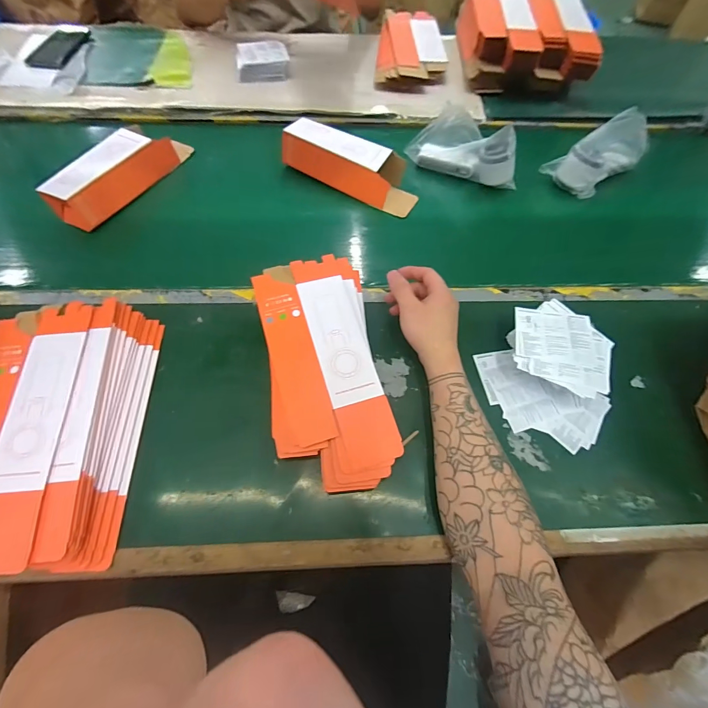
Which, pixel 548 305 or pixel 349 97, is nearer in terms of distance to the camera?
pixel 548 305

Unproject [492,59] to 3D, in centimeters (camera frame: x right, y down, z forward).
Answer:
(28.7, -61.1, 75.1)

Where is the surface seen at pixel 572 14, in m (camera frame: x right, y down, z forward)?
(0.456, -0.709, 0.757)

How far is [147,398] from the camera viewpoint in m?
0.446

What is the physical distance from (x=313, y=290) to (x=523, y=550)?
14.25 inches

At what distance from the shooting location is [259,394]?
45.2cm

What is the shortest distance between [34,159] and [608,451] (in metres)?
1.434

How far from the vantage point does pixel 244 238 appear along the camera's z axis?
2.208 ft

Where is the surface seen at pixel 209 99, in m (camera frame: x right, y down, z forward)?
(-0.287, -0.504, 0.721)

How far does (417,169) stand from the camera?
67.9 centimetres

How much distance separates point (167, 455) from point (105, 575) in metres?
0.124

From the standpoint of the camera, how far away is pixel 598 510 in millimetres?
411

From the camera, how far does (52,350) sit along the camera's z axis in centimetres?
42.0

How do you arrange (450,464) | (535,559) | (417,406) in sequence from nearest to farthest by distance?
(535,559), (450,464), (417,406)

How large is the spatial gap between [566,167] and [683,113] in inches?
17.28

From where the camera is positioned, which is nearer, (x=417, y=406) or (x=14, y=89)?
(x=417, y=406)

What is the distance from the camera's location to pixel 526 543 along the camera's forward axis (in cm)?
32.4

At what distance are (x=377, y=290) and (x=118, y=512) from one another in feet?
1.346

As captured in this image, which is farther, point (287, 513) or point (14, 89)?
point (14, 89)

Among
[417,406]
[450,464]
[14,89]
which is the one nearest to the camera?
[450,464]

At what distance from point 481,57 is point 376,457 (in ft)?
2.766

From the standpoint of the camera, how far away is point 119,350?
440 millimetres

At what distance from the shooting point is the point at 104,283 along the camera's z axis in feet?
1.965
